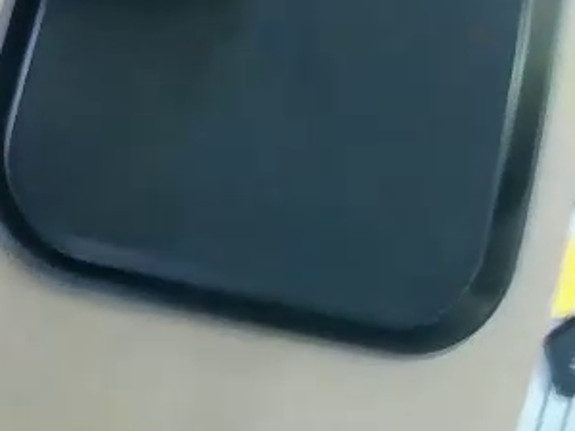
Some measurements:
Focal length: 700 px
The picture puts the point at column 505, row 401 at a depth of 14 inches.
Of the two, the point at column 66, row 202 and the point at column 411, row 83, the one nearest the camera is the point at column 66, row 202.
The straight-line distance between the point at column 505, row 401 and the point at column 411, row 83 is 7 inches.
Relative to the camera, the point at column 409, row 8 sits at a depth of 13 inches.
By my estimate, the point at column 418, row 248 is 13 inches from the camera.
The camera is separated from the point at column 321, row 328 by 12 inches.
